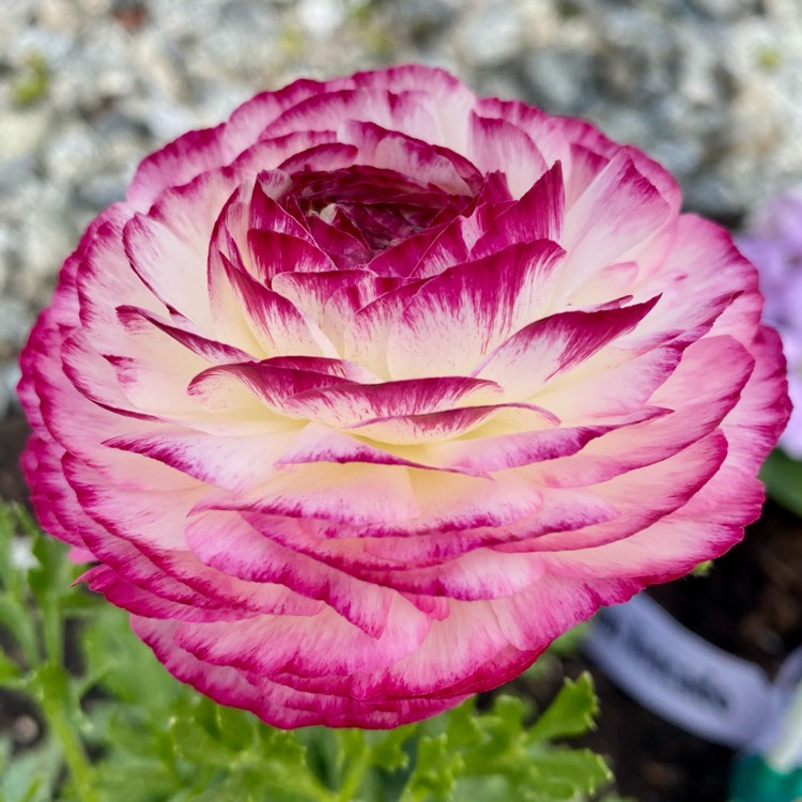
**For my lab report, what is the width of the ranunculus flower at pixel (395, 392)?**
3.6 inches

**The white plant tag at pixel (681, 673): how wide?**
0.8 inches wide.

